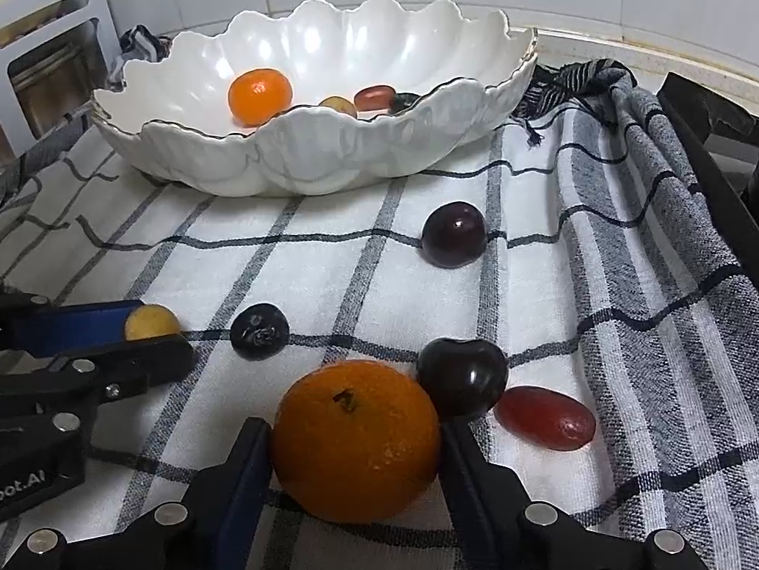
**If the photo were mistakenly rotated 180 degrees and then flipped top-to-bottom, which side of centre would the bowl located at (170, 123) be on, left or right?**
right

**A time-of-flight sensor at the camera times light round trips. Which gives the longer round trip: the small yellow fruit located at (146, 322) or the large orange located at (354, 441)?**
the small yellow fruit

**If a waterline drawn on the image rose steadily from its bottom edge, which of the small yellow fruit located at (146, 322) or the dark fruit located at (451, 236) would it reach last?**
the dark fruit

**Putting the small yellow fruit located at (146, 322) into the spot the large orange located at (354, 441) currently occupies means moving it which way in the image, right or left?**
right

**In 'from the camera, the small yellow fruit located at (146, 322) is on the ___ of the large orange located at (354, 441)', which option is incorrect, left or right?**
right

